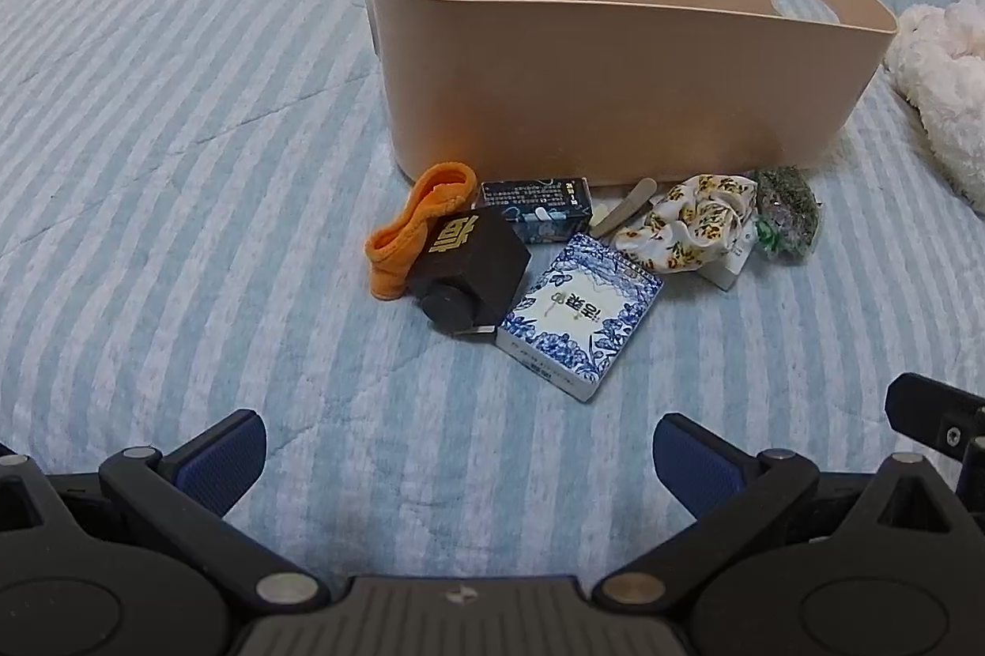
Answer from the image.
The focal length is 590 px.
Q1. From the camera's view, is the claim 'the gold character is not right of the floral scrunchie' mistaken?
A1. no

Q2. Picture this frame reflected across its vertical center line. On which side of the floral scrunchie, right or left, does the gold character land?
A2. right

